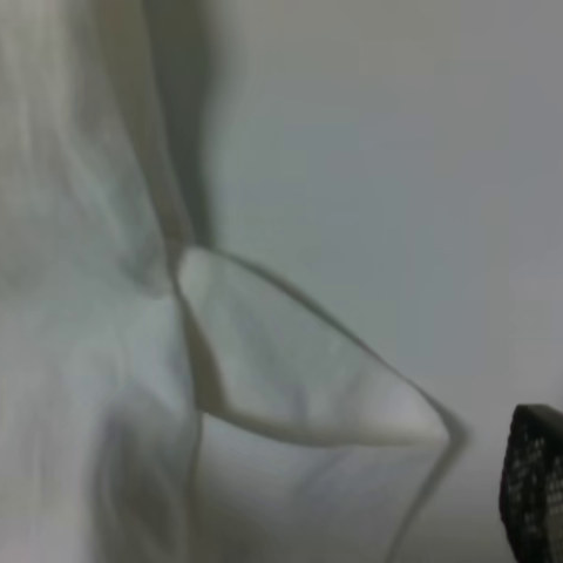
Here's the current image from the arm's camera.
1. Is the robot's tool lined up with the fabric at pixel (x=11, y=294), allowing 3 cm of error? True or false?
false
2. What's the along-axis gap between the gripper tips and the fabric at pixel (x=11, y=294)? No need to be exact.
6 cm
